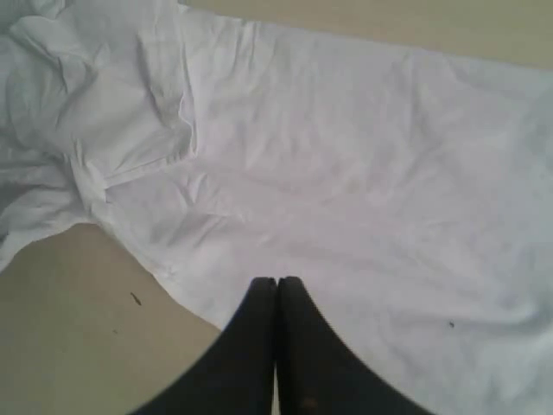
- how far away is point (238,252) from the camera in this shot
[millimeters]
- Approx. 324 mm
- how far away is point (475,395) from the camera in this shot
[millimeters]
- Approx. 260 mm
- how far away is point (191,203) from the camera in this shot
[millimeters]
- Approx. 342 mm
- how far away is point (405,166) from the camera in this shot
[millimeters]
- Approx. 296 mm
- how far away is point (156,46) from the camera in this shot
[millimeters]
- Approx. 365 mm
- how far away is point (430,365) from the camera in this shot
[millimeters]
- Approx. 270 mm
